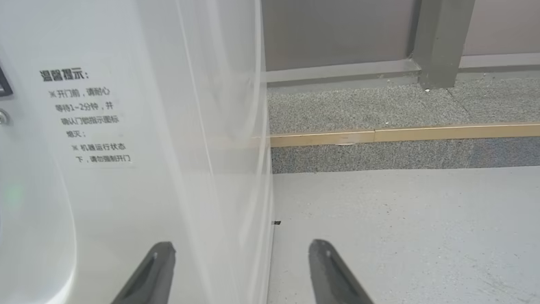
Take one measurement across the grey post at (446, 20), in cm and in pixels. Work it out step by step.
True size ≈ 13.6 cm
Endpoints: (418, 17), (469, 24)
Size in the image = √((469 - 418)² + (24 - 17)²) = 51 px
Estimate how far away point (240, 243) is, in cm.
33.7
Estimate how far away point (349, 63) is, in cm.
106.6
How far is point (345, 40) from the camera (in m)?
1.02
